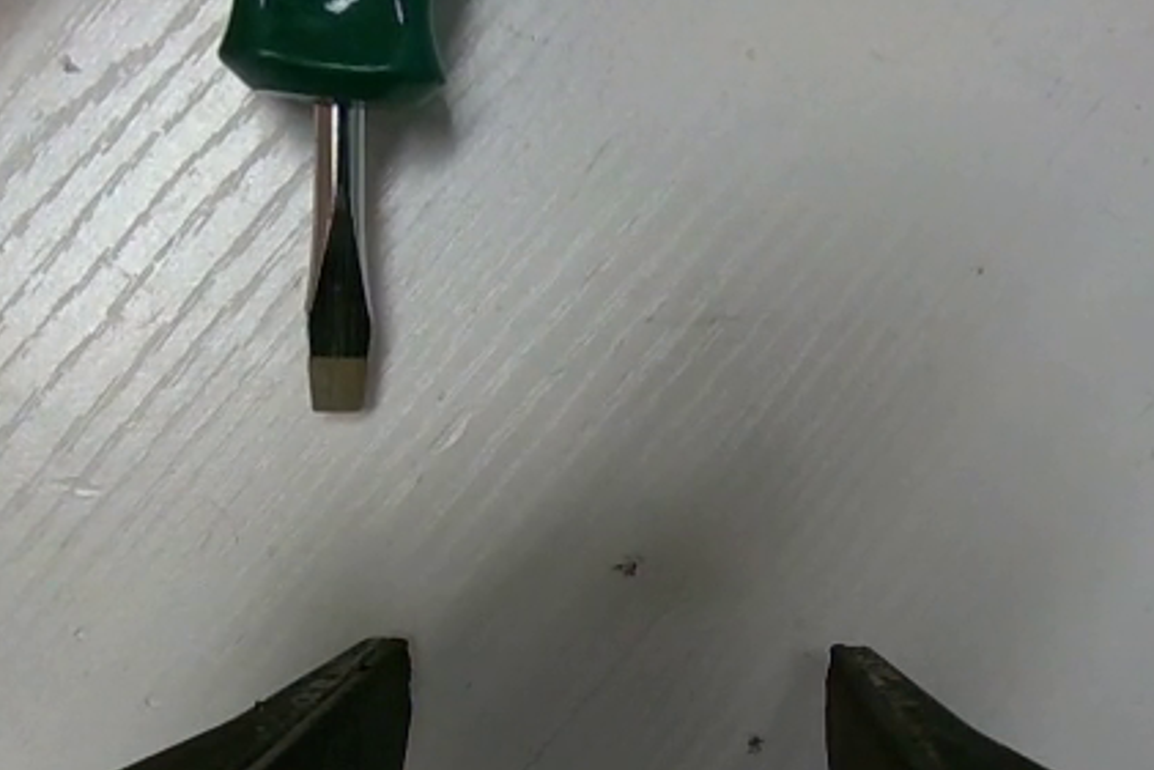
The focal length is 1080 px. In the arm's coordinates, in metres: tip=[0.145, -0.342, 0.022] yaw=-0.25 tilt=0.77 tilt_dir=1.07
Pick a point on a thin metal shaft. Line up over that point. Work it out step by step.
Thin metal shaft: at (338, 319)
Going straight down, the gripper lands at: (601, 655)
Error right in the picture ≈ -0.035 m
Error up in the picture ≈ 0.047 m
Picture right, in the arm's axes = (cos(yaw), sin(yaw)) = (cos(-0.25), sin(-0.25)) = (0.969, -0.247)
Picture up, in the arm's axes = (-sin(yaw), cos(yaw)) = (0.247, 0.969)
Move = error right × picture right + error up × picture up = -0.035 × (0.969, -0.247) + 0.047 × (0.247, 0.969) = (-0.022, 0.054) m
Target = tip + move = (0.145, -0.342) + (-0.022, 0.054) = (0.123, -0.288) m
Distance to move = √((-0.022)² + 0.054²) = 0.058 m
Lined up to begin with (within 0.02 m)? 0.058 ≥ 0.02, so no
